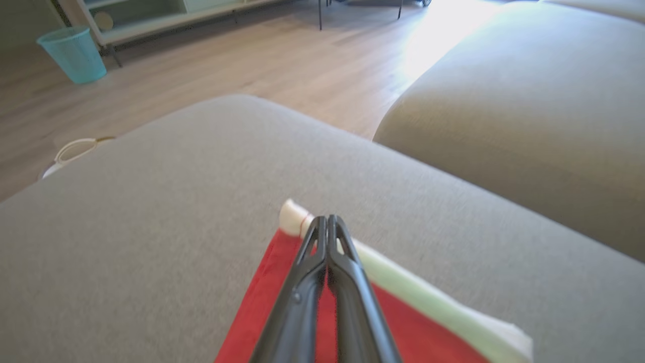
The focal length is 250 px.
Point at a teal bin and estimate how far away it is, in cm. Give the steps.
Position in the image: (75, 52)
Edge pixels: (56, 63), (96, 46)
Apparent size = sqrt((96 - 56)^2 + (63 - 46)^2) = 43 px
Physical size: about 22.7 cm
Distance from the camera = focal length * physical size / apparent size = 250 * 22.7 / 43 = 132.0 cm
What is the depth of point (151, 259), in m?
0.22
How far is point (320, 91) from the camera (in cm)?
127.8
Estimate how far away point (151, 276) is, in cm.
20.8
